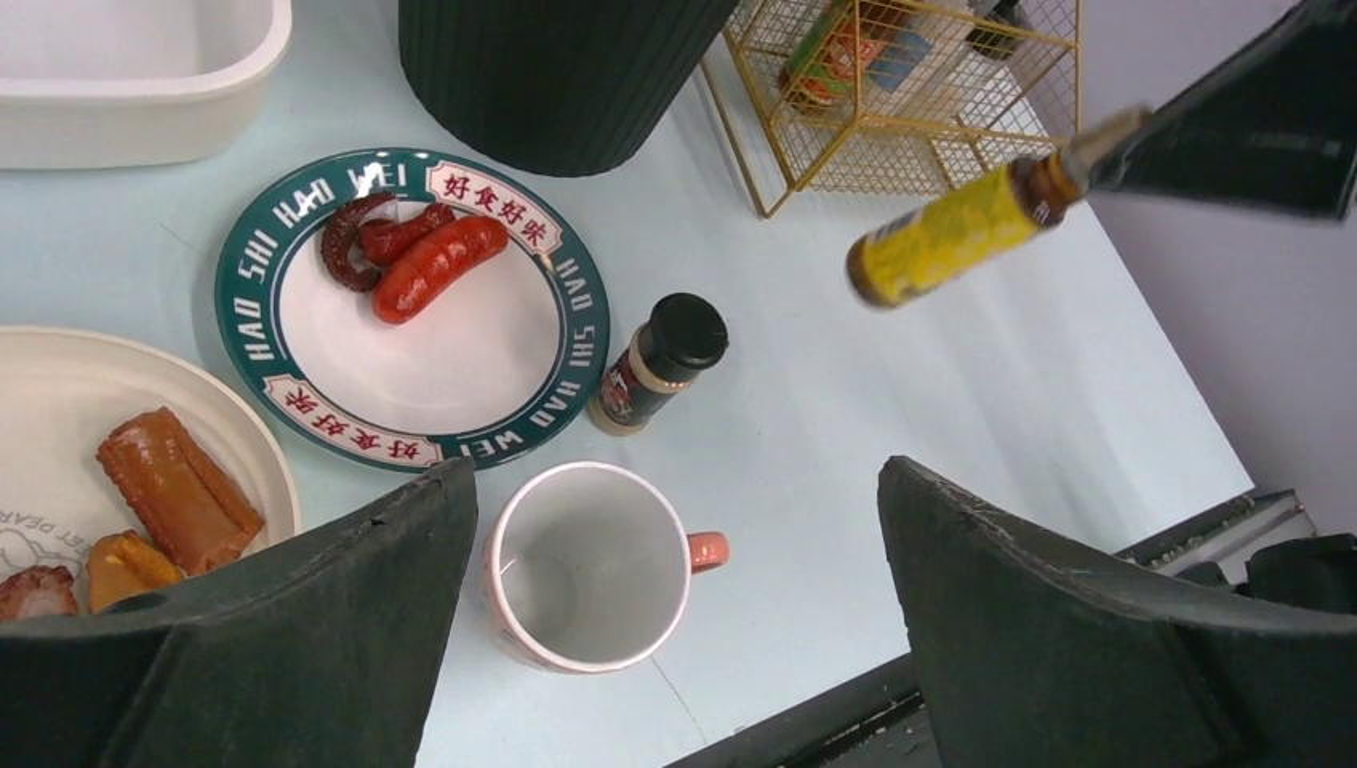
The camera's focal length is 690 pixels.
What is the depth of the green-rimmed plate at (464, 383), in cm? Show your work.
Real size ≈ 19.8 cm
Edges: (216, 310), (607, 310)
Apparent size = 607 − 216 = 391 px
Distance = focal length × real size ÷ apparent size = 690 × 19.8 ÷ 391 = 34.9 cm
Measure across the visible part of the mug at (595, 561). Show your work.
Real size ≈ 8.4 cm
Edges: (524, 662), (650, 484)
Apparent size = √((650 − 524)² + (662 − 484)²) = 218 px
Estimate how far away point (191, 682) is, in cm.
6.2
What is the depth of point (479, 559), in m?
0.348
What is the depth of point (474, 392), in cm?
37.6
